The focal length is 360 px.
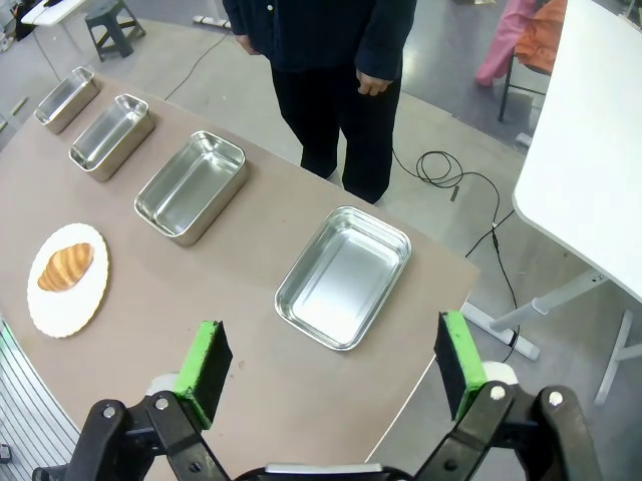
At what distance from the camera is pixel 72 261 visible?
536mm

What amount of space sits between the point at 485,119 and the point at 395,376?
5.667 ft

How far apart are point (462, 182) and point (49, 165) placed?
161.6cm

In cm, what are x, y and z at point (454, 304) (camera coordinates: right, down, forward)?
(19.5, 8.2, 50.1)

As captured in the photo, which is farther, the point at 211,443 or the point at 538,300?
the point at 538,300

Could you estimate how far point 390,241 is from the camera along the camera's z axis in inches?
20.25

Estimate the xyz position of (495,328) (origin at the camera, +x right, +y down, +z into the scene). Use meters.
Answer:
(0.671, 0.310, 1.266)

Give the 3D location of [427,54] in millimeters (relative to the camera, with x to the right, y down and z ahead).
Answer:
(662, -1204, 1964)

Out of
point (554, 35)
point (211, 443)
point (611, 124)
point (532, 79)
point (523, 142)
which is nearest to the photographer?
point (211, 443)

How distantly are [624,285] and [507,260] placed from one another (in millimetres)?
979

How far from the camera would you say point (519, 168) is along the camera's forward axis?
161.0cm

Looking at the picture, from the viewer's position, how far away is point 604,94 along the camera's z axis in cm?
66.6

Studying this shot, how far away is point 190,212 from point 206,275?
0.392 ft

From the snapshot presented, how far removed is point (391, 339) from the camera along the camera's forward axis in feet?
1.608

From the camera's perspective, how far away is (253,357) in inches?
19.43

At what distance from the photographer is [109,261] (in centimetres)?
56.9

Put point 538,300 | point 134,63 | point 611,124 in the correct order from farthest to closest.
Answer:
point 134,63 → point 538,300 → point 611,124

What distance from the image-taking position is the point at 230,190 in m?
0.570

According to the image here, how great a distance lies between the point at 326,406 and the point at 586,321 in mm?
1437

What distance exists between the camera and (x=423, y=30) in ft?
6.763

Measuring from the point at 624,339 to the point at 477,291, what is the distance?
31.22 inches

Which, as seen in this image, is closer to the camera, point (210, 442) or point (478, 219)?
point (210, 442)
